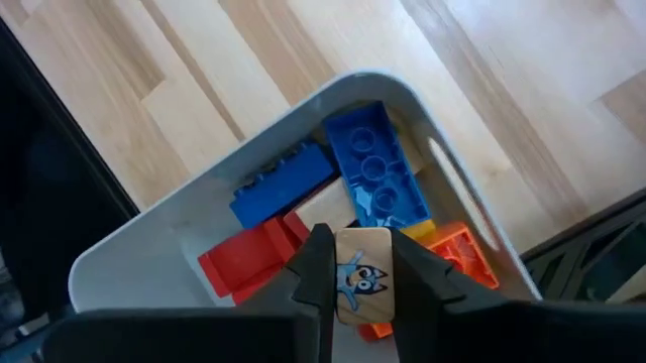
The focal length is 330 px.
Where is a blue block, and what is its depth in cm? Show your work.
Location: (387, 197)
Edges: (345, 181), (405, 159)
Size in the image = sqrt((405 - 345)**2 + (181 - 159)**2) = 64 px
Physical size ~ 3.0 cm
Depth = focal length * physical size / size in the image = 330 * 3.0 / 64 = 15.5 cm
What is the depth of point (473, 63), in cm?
19.0
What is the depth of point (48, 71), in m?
0.24
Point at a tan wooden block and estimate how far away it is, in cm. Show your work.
Location: (364, 250)
Edges: (363, 228), (366, 323)
Size in the image = sqrt((366 - 363)**2 + (323 - 228)**2) = 95 px
Physical size ~ 2.5 cm
Depth = focal length * physical size / size in the image = 330 * 2.5 / 95 = 8.7 cm
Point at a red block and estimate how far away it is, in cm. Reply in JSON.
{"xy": [245, 260], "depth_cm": 18.5}
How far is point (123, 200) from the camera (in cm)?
25.2
